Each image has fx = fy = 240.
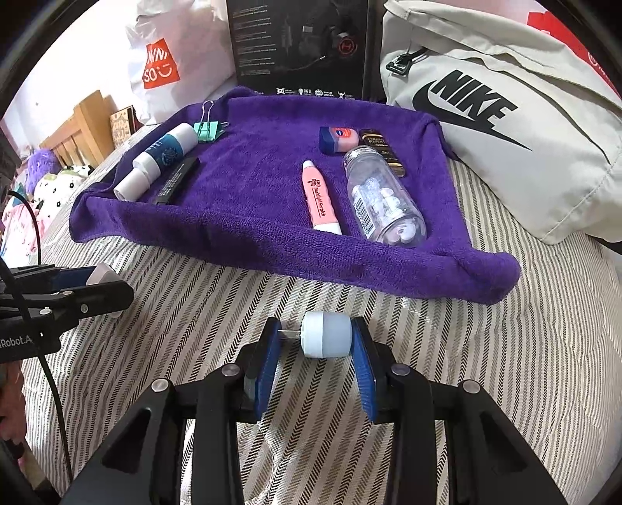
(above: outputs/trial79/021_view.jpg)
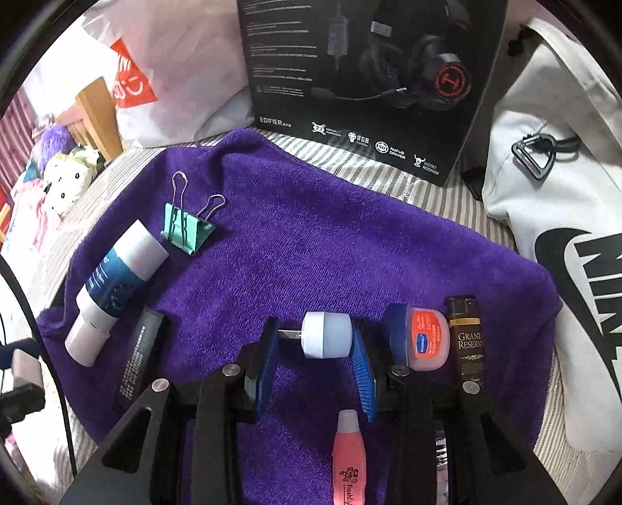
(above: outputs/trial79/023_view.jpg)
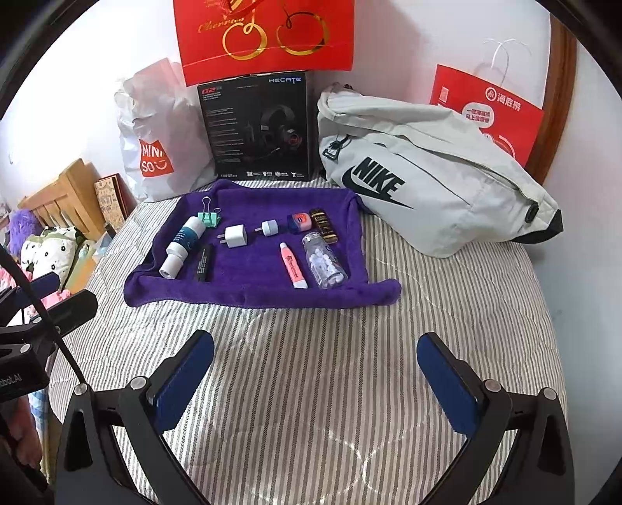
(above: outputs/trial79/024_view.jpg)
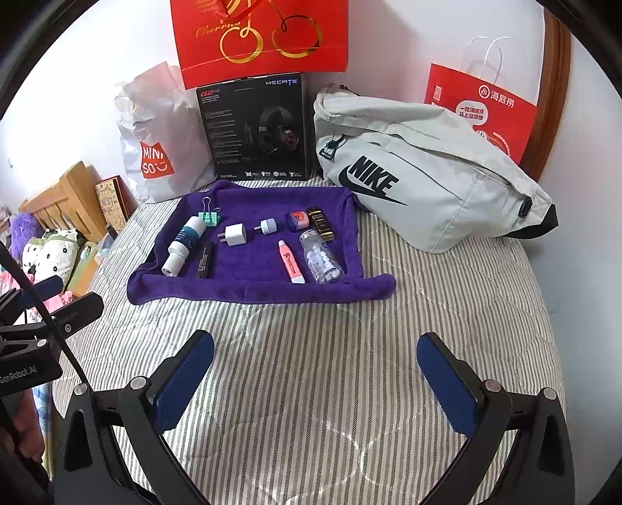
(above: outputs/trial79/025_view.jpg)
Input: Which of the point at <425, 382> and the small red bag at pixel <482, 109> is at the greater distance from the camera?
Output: The small red bag at pixel <482, 109>
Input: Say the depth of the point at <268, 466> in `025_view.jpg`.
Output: Roughly 7.1 inches
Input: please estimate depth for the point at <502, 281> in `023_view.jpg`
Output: Roughly 4.5 inches
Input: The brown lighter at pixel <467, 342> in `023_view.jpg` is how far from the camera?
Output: Roughly 4.3 inches
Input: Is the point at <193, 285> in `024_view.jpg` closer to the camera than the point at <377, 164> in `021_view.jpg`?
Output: No
